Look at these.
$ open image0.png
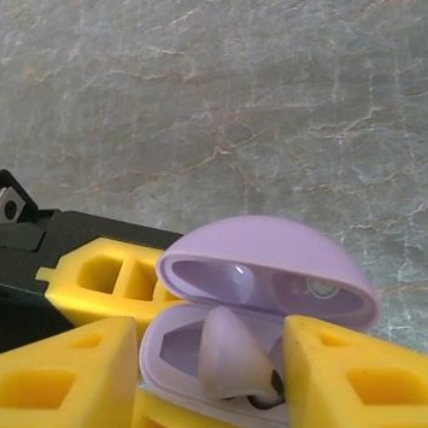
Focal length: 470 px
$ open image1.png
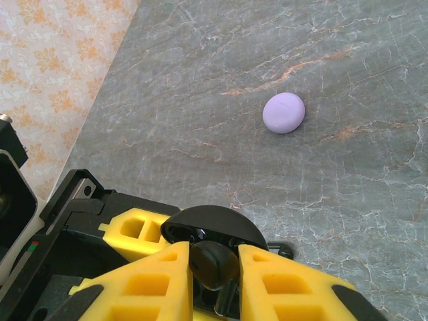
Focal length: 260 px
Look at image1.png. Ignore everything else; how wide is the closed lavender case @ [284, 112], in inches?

around 1.9 in

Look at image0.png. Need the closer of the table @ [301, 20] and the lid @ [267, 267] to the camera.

the lid

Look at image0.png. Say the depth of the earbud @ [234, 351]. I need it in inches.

around 3.6 in

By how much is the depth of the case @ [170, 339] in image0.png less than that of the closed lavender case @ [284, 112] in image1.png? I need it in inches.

7.6 in

